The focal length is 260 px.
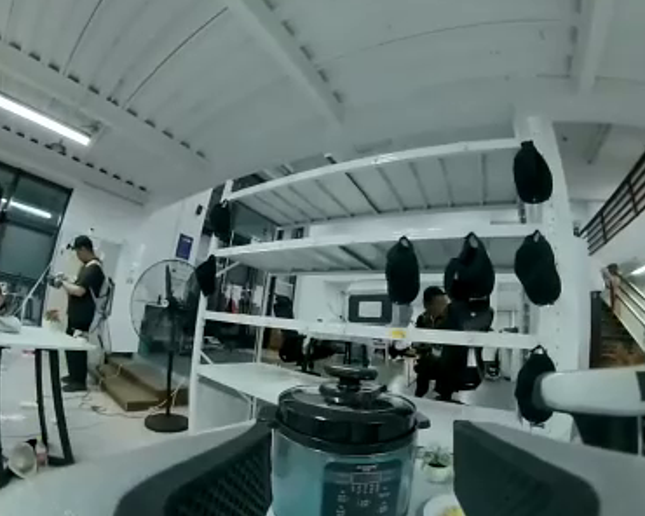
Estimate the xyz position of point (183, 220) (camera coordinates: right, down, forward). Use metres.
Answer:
(-2.587, -0.733, 4.829)

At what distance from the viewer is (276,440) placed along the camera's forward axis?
1.140ft

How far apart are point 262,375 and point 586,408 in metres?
1.77

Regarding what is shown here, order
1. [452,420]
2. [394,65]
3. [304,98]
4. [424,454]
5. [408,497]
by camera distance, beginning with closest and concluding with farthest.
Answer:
1. [408,497]
2. [424,454]
3. [452,420]
4. [394,65]
5. [304,98]

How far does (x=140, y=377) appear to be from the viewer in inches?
105.78

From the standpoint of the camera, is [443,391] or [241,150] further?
[241,150]

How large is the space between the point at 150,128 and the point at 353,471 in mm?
3648

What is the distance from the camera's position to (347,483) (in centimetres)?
27.1

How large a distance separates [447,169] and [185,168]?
3285 mm

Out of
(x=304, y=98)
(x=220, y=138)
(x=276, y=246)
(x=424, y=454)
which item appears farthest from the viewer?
(x=220, y=138)

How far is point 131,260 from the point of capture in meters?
3.95

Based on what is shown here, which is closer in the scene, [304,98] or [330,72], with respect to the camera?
[330,72]

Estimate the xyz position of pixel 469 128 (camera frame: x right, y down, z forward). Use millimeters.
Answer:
(1138, -1094, 1849)

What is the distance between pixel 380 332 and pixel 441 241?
0.47m

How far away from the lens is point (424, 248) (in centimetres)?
118.9

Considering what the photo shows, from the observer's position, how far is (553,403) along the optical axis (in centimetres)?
11.1

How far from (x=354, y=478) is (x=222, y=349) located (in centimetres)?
561.8

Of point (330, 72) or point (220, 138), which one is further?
point (220, 138)

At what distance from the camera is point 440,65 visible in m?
1.65

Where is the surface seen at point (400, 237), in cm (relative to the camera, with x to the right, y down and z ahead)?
(32.6, -9.1, 109.2)

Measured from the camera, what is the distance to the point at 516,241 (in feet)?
2.88

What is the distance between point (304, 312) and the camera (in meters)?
6.36

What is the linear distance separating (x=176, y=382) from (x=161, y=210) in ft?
10.02
